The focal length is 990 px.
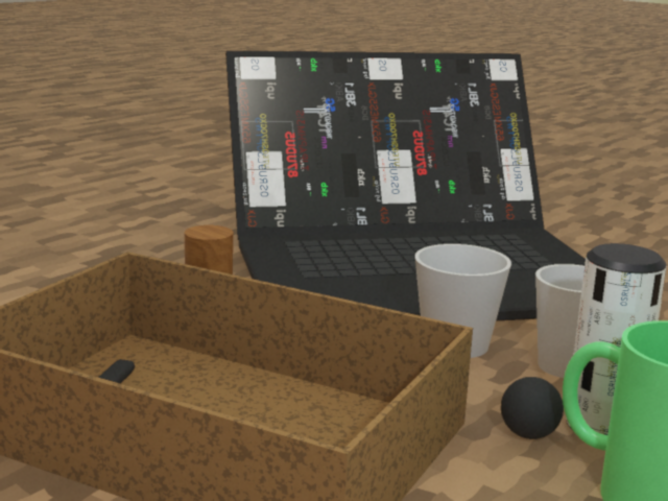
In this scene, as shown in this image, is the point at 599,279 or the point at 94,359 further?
the point at 94,359

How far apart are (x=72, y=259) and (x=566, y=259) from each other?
512 millimetres

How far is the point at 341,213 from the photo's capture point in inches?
43.43

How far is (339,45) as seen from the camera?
9.219 feet

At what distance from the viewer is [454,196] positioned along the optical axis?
3.727 ft

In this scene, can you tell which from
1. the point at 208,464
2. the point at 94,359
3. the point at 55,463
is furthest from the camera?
the point at 94,359

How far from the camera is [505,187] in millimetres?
1152

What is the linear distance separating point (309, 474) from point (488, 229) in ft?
2.109

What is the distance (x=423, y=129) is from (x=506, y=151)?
4.06 inches

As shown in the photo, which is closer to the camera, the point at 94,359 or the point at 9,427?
the point at 9,427

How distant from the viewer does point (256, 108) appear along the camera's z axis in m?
1.113

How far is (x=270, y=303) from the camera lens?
76.3 cm

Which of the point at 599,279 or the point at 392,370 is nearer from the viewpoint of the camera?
the point at 599,279

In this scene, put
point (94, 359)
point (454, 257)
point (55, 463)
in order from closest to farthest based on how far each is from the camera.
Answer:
point (55, 463) → point (94, 359) → point (454, 257)

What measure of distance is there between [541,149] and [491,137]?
0.467 meters

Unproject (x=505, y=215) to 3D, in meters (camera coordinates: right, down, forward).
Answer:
(0.197, -0.040, 1.143)

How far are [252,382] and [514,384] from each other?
0.200 m

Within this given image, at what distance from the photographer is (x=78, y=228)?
3.673 ft

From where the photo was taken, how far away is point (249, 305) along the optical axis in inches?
30.40

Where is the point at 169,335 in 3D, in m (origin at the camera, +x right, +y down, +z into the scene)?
(-0.135, 0.070, 0.818)

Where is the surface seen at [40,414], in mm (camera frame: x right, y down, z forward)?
(-185, 103, 624)

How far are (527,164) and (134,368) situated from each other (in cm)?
58.3

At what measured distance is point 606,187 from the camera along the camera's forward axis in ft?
4.558
